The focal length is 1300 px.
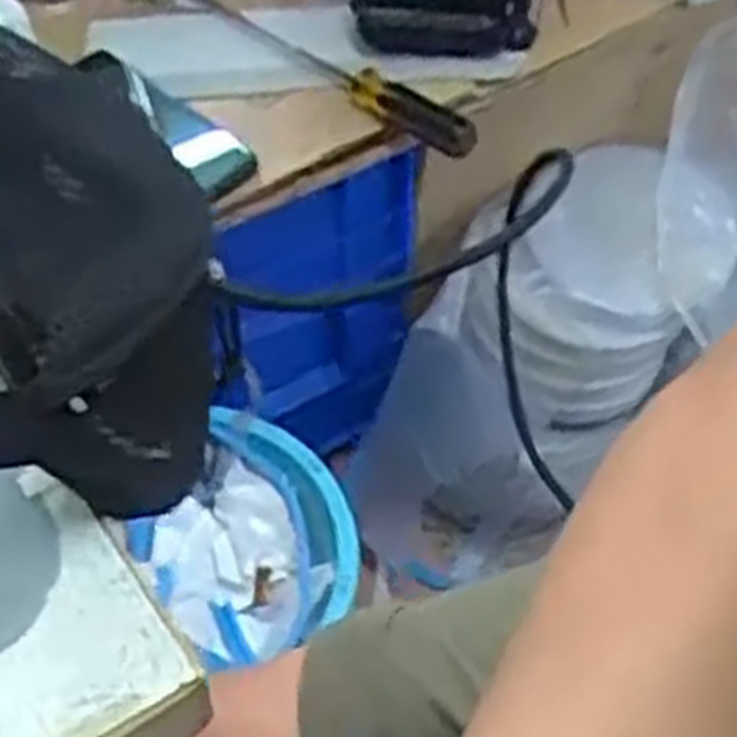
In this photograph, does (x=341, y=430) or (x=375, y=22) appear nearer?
(x=375, y=22)

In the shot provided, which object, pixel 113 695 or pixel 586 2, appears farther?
pixel 586 2

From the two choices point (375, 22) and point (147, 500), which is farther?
point (375, 22)

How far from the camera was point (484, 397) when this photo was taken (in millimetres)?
1126

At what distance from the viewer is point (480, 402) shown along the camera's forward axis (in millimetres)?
1129

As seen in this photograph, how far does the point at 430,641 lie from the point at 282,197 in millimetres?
410

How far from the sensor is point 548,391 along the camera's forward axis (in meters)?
1.12

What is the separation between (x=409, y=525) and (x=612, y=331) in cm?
26.6

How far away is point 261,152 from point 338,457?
47.1 centimetres

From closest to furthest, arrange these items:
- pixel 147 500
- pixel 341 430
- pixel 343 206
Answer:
pixel 147 500 < pixel 343 206 < pixel 341 430

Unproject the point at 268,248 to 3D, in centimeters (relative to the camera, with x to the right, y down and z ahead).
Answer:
(-7.0, -8.4, 93.6)

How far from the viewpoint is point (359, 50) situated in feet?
3.13

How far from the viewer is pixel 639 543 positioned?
0.978ft

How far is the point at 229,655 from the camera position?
0.93m

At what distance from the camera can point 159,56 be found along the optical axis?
0.96 meters

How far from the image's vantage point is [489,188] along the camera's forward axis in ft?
3.67

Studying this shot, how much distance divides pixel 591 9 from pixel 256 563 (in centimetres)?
49.9

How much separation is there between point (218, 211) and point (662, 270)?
16.86 inches

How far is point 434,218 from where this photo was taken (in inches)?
42.70

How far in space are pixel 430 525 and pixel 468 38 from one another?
0.46 metres

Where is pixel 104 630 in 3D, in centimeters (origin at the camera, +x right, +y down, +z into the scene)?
(-8.3, 8.3, 41.2)

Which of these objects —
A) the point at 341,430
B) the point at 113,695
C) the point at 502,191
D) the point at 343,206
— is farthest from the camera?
the point at 341,430

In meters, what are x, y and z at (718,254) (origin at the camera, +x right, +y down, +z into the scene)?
(0.310, -0.102, 1.140)
